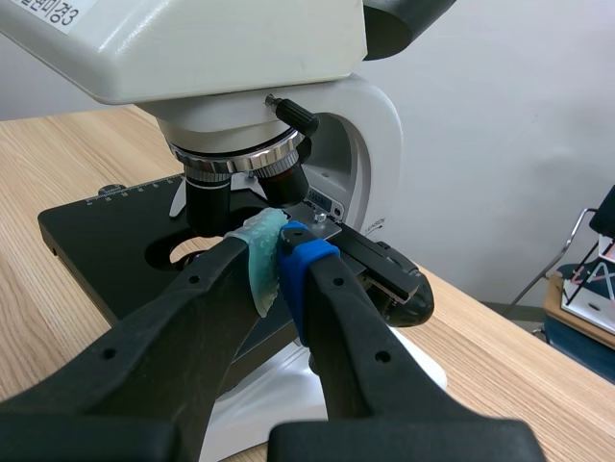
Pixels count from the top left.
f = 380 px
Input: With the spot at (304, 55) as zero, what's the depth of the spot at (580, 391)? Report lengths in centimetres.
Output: 25.8
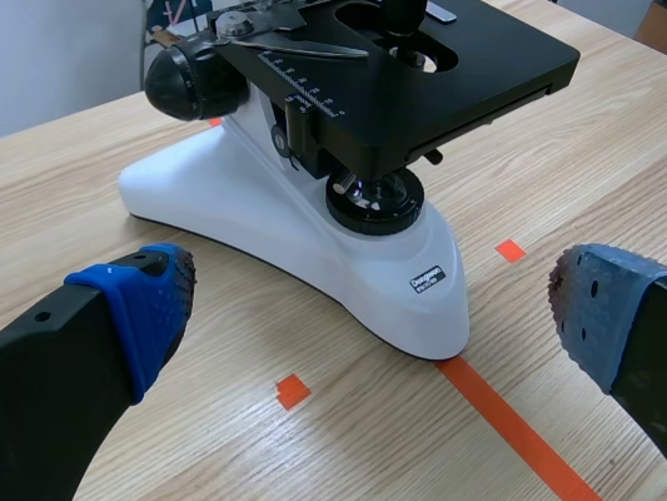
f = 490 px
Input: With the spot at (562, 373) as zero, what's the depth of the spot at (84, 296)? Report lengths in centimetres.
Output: -24.9
